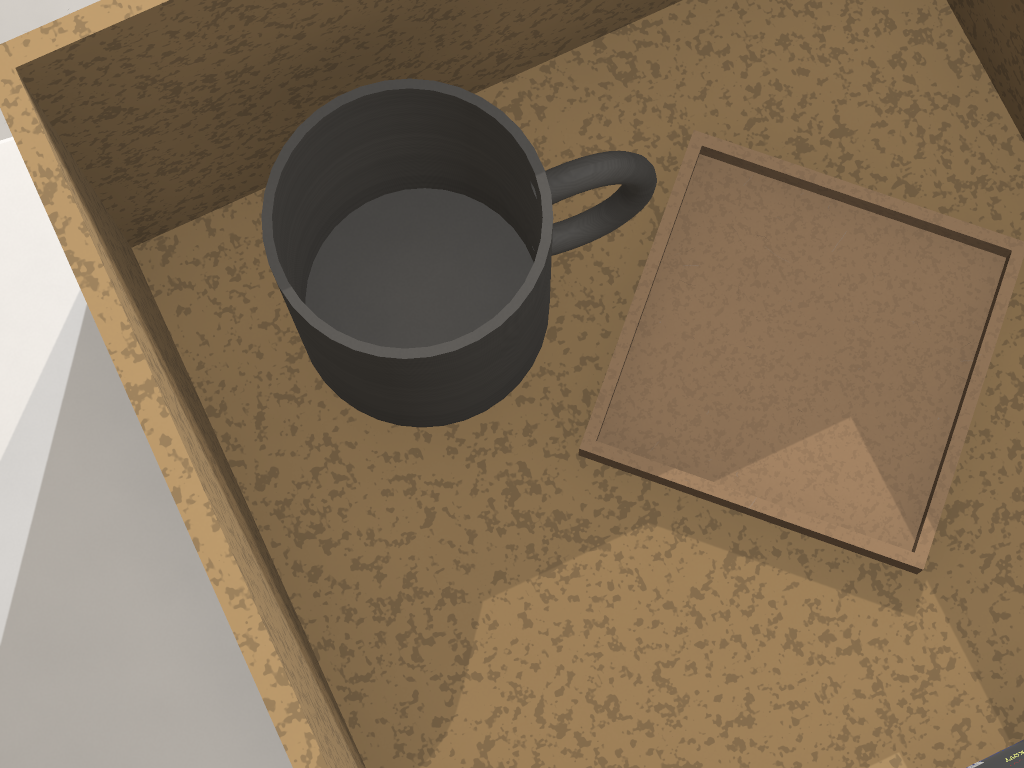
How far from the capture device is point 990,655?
0.69m

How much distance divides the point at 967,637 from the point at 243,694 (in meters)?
0.23

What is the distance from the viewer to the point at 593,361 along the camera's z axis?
0.71m

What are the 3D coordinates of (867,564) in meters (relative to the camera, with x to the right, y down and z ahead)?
(0.114, 0.058, 0.693)

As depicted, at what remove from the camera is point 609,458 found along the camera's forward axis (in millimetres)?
689

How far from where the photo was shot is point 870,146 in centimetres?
72.3

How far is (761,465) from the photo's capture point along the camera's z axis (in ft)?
2.29

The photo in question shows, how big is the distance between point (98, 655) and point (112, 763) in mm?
35

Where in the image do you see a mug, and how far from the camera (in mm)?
(427, 245), 712 mm

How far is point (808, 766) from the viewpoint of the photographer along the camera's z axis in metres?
0.68

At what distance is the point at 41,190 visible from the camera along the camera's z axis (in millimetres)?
547

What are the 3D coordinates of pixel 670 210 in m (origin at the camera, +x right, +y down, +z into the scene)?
(0.052, -0.057, 0.706)

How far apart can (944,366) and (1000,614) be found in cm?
8.2

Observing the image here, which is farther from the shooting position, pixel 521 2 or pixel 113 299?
pixel 521 2

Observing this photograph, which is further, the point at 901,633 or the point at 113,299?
the point at 901,633

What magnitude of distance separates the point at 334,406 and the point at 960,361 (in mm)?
205

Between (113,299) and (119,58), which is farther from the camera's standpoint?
(119,58)

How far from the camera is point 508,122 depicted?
0.62 m
